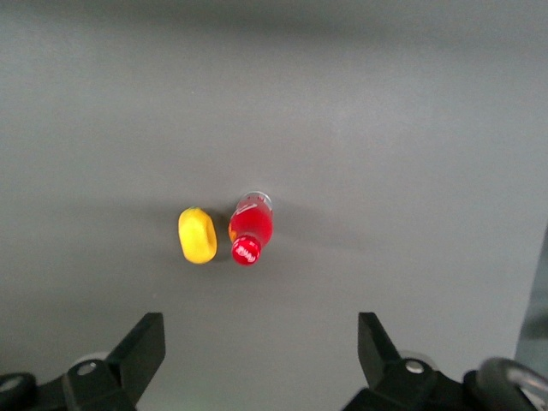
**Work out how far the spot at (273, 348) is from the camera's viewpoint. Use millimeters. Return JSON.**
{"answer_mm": 542}

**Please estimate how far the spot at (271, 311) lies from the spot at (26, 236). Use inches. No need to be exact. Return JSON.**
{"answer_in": 15}

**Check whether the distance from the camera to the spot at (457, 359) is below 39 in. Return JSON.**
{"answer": true}

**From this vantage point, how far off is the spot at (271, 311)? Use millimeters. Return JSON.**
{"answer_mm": 526}

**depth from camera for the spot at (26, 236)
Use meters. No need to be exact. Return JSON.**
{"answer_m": 0.48}

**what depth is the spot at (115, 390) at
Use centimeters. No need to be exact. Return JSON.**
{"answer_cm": 8}

